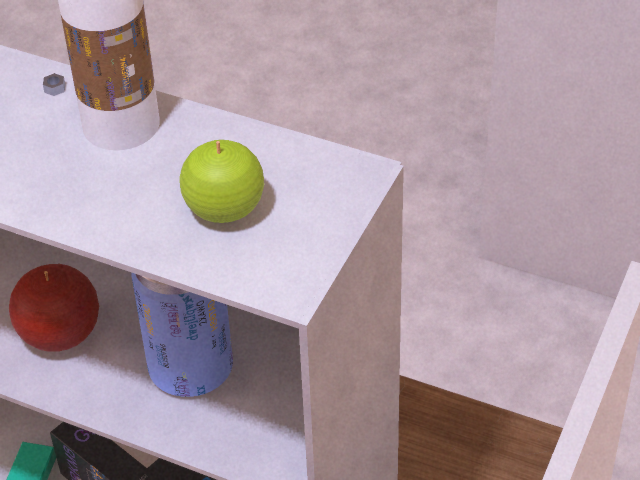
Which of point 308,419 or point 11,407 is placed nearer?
point 308,419

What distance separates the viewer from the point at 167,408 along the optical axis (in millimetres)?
1254

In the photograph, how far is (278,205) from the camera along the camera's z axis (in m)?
1.09

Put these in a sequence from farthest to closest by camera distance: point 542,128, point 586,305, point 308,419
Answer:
point 586,305 > point 542,128 > point 308,419

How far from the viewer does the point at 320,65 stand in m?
3.29

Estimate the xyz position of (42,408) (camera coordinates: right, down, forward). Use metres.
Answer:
(-0.234, 0.142, 1.257)

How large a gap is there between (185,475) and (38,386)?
19.3 centimetres

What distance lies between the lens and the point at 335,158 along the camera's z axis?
1127 mm

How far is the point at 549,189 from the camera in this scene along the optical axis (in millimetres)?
2671

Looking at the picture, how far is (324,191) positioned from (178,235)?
0.11m

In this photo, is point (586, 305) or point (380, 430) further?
point (586, 305)

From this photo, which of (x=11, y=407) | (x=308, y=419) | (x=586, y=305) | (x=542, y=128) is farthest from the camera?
(x=586, y=305)

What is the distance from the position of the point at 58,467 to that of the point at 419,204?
1587 millimetres

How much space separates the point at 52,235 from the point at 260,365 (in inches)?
10.72

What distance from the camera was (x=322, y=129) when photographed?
123.70 inches

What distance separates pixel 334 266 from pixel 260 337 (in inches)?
10.65

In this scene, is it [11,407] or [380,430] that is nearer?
[380,430]

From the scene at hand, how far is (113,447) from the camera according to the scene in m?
1.42

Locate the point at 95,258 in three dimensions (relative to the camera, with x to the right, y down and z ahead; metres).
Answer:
(-0.161, 0.013, 1.068)

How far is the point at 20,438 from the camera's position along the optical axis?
4.979ft

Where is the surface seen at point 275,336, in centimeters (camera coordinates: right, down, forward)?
(-3.9, 8.4, 130.5)

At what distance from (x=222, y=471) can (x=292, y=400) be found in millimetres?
90

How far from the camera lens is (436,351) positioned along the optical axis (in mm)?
2719
